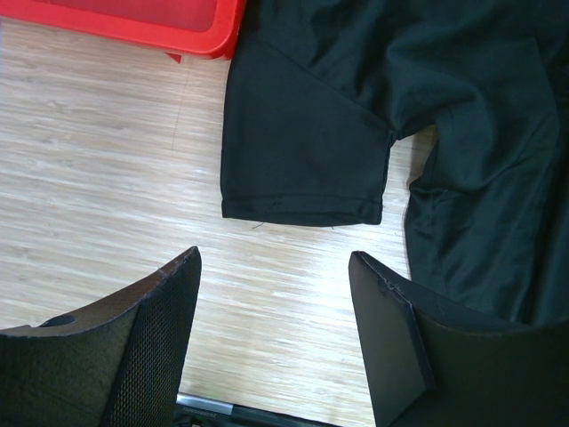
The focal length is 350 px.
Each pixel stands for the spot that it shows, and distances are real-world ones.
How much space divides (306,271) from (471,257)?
0.140 metres

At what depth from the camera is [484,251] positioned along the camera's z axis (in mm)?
290

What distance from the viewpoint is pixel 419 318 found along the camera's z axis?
3.16 inches

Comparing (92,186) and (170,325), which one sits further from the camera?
(92,186)

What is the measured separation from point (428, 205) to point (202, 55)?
0.208 metres

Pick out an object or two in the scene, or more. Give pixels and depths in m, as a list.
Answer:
- flat sleeve (302, 160): 0.295 m
- bare table (108, 178): 0.315 m

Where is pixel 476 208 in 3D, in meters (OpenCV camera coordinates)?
(0.158, -0.006, 0.286)

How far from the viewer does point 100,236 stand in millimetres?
323

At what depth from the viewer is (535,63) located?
10.55 inches

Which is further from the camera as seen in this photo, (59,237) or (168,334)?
(59,237)

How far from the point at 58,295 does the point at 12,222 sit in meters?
0.082

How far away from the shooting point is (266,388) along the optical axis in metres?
0.330

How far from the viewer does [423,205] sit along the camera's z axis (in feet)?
0.954

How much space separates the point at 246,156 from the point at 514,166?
21.8 cm

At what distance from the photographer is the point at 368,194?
0.965 ft

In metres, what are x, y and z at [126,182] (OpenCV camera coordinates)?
(-0.143, -0.029, 0.314)

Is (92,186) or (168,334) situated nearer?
(168,334)

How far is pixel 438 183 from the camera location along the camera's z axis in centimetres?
27.3
